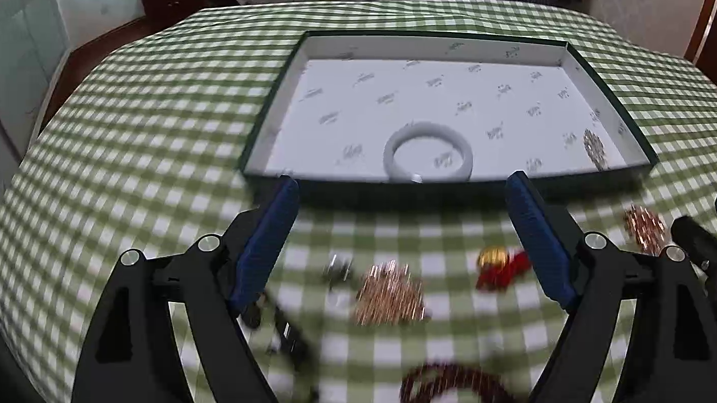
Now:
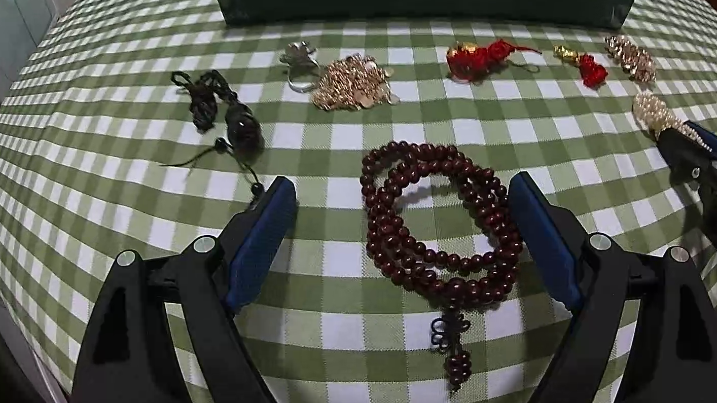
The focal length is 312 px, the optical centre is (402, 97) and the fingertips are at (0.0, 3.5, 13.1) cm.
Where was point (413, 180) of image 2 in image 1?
[444, 394]
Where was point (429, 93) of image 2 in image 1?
[458, 307]
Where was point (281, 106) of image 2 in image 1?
[324, 318]
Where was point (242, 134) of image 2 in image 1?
[289, 340]
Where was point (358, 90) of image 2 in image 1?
[395, 309]
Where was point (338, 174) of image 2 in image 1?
[381, 386]
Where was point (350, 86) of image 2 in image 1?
[388, 303]
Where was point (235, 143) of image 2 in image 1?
[284, 347]
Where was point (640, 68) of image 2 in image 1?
[652, 242]
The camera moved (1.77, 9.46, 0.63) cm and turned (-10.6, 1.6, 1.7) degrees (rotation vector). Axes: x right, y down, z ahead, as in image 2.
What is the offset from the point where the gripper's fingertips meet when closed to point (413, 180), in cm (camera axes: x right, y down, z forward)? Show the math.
In image 1: (444, 394)
Lens distortion: too large to triangulate
Estimated depth ≈ 12.3 cm
Right of the camera = (x − centre x) × depth ÷ focal length = (413 − 402) × 12.3 ÷ 312 = 0.4 cm
Down from the camera = (y − centre y) × depth ÷ focal length = (180 − 97) × 12.3 ÷ 312 = 3.3 cm
From the fingertips = (right, down, depth) − fingertips = (0.4, 3.3, 12.3) − (0.0, 3.5, 13.1) = (0.4, -0.2, -0.8) cm
Would closing now pinch that exact spot? yes
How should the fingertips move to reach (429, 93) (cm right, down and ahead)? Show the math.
In image 1: (458, 307)
Lens distortion: too large to triangulate
Estimated depth ≈ 16.4 cm
Right of the camera = (x − centre x) × depth ÷ focal length = (429 − 402) × 16.4 ÷ 312 = 1.4 cm
Down from the camera = (y − centre y) × depth ÷ focal length = (93 − 97) × 16.4 ÷ 312 = -0.2 cm
From the fingertips = (right, down, depth) − fingertips = (1.4, -0.2, 16.4) − (0.0, 3.5, 13.1) = (1.4, -3.7, 3.3) cm
Would closing now pinch that exact spot? no
